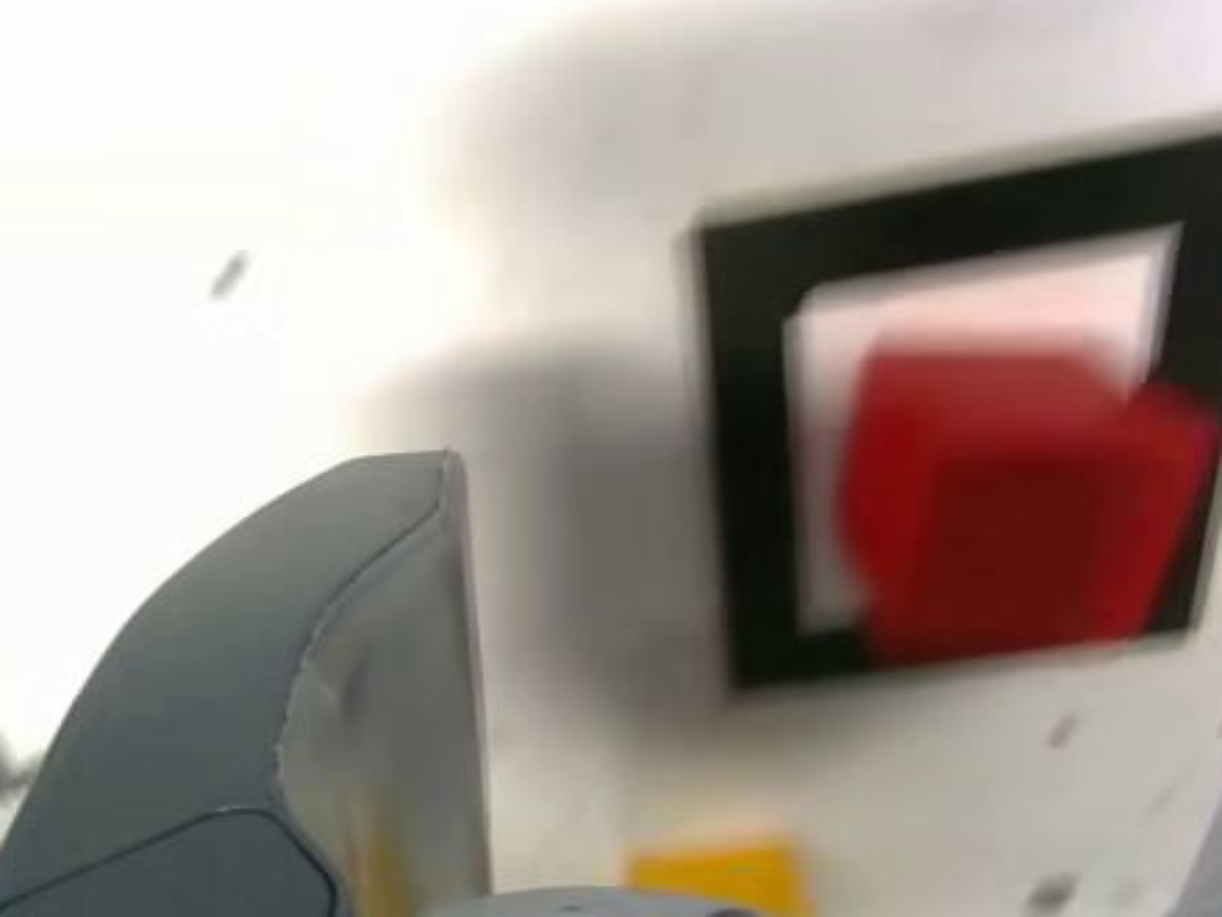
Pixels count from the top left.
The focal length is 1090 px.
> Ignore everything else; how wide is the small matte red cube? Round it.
My estimate is 0.06 metres.
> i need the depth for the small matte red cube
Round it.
The depth is 0.16 metres.
